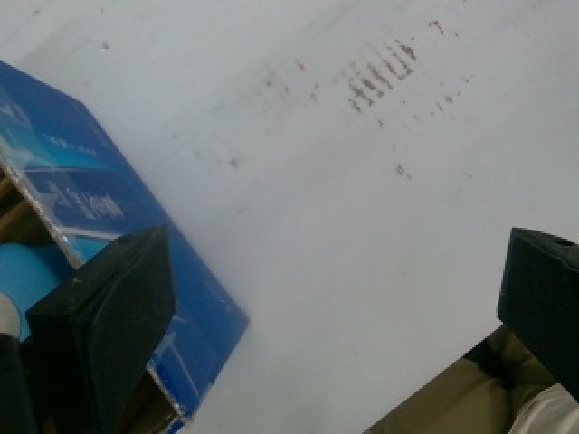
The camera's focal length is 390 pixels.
Prompt: The box at (84, 194) to the spot at (107, 38), how far in cm? Number only.
Response: 19.4

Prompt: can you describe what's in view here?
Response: a white, scuffed surface fills most of the view, with some brown marks near the top. an open blue box with something light blue inside sits on the left, and dark gripper fingers poke in from both sides. a bit of khaki fabric shows past the edge of the surface at the bottom right.

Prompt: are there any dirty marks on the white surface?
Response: yes, there are some brown smudges and specks on it.

Prompt: Depth of the spot at (391, 302) from the viewer in cm? Number only.
Response: 34.4

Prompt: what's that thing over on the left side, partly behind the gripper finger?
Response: it's an open blue cardboard box.

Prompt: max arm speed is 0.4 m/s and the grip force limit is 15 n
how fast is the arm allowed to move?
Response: the arm can move at up to 0.4 m/s.

Prompt: So how far away from us is the box at (84, 194) in this picture in cm? Number only.
Response: 22.9

Prompt: Compute the norm of the vector from the spot at (227, 216) to the spot at (569, 160). Use cm. Number only.
Response: 30.4

